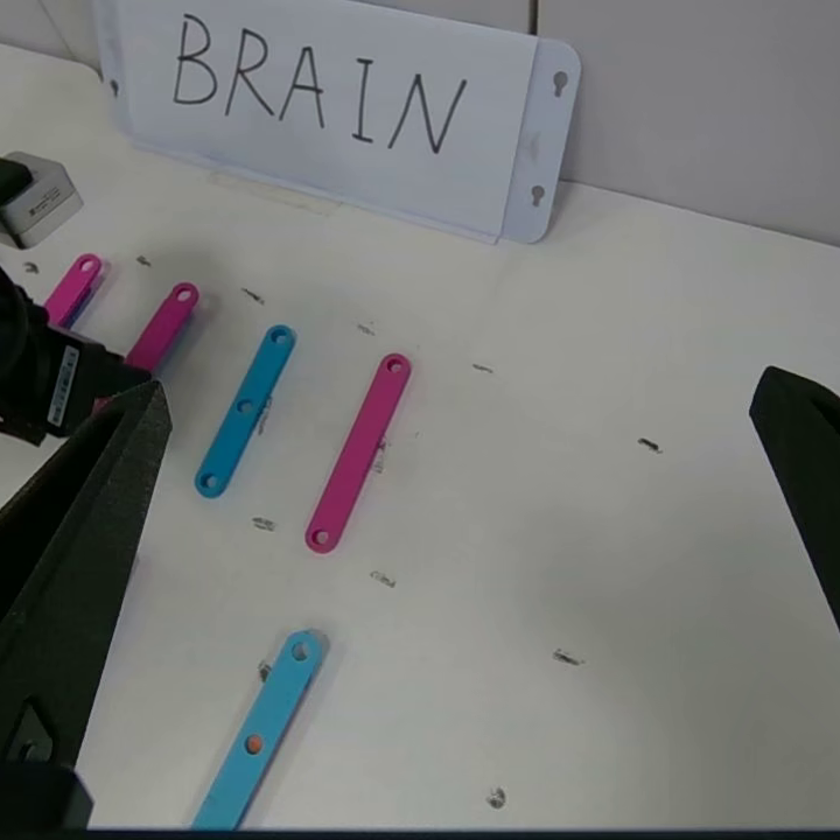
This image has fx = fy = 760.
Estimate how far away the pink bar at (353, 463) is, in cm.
45.8
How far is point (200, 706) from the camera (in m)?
0.40
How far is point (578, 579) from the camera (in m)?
0.40
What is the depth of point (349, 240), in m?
0.51
